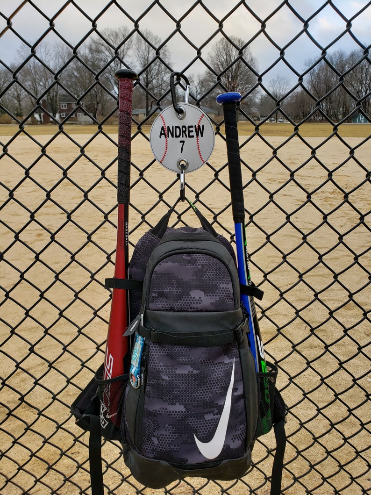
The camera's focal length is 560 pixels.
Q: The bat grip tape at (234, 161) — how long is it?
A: About 22.9cm.
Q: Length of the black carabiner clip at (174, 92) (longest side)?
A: About 8.0cm.
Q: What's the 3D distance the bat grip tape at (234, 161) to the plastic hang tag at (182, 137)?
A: About 10.9cm.
